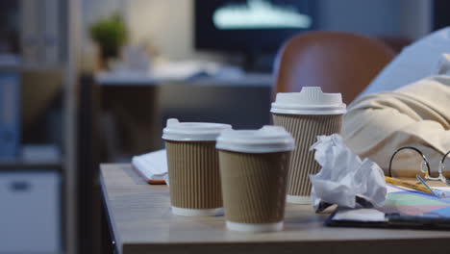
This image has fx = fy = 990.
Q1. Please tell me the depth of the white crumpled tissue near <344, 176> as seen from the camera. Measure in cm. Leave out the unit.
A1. 119

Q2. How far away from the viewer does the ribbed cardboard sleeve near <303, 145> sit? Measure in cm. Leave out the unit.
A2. 126

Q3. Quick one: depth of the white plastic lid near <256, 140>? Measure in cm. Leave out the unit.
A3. 108

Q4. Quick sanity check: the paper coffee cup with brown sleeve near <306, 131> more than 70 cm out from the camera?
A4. yep

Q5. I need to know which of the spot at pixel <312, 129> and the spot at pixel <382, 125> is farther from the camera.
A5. spot at pixel <382, 125>

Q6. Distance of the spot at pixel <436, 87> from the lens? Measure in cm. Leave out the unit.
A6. 160

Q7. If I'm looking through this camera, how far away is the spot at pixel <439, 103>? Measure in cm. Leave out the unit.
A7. 159

